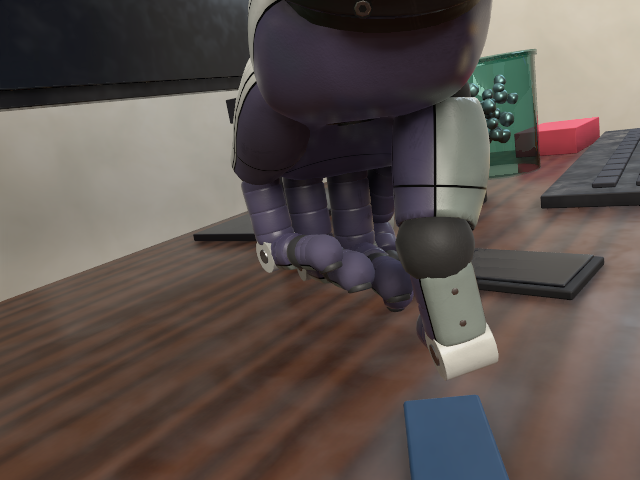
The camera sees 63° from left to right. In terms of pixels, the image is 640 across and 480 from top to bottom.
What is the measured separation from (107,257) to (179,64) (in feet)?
3.243

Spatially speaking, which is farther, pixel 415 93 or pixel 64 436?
pixel 64 436

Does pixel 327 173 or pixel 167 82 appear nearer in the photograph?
pixel 327 173

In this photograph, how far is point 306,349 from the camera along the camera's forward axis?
1.314 feet

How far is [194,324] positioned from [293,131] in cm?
37.6

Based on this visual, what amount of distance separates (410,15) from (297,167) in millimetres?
89

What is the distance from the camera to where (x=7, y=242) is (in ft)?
4.359

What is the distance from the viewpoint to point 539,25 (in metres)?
1.981

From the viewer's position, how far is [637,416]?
0.859ft

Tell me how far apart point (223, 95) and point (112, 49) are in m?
1.347

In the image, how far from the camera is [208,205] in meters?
1.888

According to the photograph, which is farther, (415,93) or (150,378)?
(150,378)

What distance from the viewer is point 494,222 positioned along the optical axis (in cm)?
67.2

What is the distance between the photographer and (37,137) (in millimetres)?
1390

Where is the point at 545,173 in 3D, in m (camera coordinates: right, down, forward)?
(0.410, -0.121, 0.943)

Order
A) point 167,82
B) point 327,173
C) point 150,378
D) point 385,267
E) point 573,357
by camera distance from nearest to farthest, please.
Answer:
1. point 385,267
2. point 327,173
3. point 573,357
4. point 150,378
5. point 167,82

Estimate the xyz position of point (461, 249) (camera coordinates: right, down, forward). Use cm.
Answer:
(3.9, 0.3, 14.3)

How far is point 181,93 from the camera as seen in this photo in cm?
73.9

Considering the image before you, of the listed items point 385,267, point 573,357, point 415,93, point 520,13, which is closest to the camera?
point 415,93

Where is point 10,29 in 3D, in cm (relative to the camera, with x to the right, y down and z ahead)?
(-32.5, -22.1, 54.4)

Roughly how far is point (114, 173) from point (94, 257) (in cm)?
26.2

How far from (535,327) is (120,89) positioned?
0.558 metres

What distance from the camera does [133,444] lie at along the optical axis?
12.34 inches
